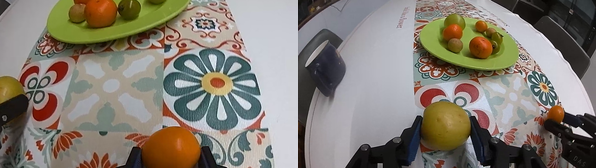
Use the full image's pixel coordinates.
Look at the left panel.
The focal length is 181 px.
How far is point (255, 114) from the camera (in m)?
0.147
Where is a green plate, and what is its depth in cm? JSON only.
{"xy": [62, 30], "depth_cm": 18.6}
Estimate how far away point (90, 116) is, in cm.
14.8
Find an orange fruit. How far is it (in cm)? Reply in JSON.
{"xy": [171, 155], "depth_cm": 10.0}
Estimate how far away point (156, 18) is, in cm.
18.2
